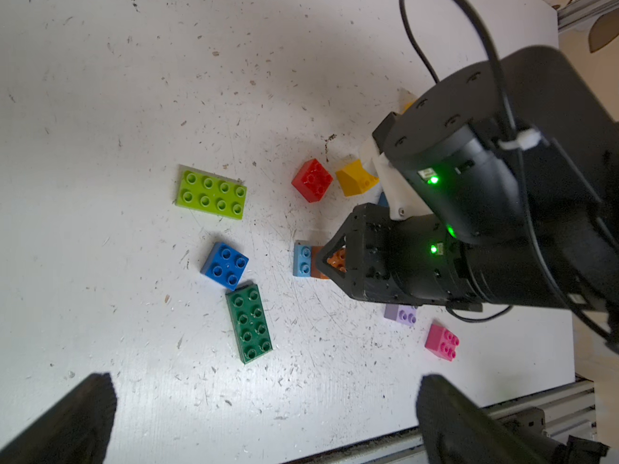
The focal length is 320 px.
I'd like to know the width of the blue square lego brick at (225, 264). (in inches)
1.4 inches.
